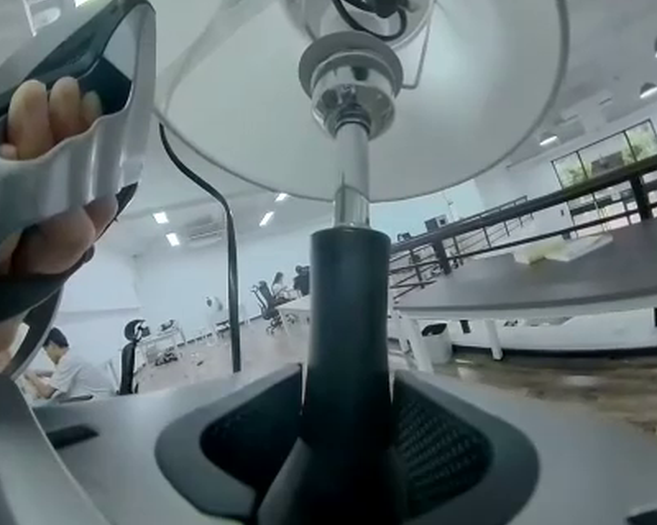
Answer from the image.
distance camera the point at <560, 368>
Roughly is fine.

105 centimetres.

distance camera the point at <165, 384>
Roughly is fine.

365 centimetres.

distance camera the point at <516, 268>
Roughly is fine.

97 centimetres.

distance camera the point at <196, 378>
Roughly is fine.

364 centimetres.

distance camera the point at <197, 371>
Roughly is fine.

392 centimetres.

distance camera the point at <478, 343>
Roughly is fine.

170 centimetres.

